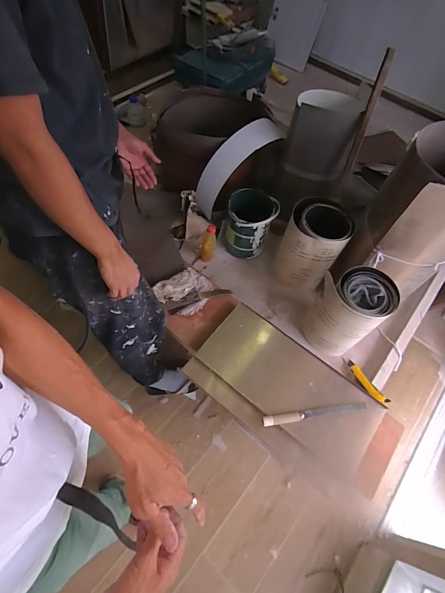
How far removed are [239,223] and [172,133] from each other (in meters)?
0.42

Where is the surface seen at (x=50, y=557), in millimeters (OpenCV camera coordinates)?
(-246, 374, 446)

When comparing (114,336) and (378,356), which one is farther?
(378,356)

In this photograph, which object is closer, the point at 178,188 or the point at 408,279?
the point at 408,279

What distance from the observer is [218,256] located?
1.30 m

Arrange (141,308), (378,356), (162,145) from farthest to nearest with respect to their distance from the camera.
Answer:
(162,145)
(378,356)
(141,308)

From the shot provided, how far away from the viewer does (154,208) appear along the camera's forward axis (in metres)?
1.32

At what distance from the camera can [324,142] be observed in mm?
1180

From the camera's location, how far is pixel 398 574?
3.206 feet

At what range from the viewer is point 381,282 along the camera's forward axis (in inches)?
35.89

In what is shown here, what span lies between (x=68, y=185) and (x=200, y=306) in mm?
630

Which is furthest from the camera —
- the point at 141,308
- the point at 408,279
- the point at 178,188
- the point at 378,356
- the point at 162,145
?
the point at 178,188

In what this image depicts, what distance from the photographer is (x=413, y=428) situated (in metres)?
1.36

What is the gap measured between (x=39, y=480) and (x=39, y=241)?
462mm

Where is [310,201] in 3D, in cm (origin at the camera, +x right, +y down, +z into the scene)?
(30.0, -32.1, 105.8)

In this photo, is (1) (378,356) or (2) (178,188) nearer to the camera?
(1) (378,356)

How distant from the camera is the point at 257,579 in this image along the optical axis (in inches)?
42.65

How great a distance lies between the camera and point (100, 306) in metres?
0.82

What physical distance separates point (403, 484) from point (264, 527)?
0.60m

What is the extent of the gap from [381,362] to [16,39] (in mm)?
1204

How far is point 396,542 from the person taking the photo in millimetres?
1030

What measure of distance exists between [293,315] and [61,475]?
0.91 meters

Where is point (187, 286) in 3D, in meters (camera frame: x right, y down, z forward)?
(-0.120, -0.036, 1.078)
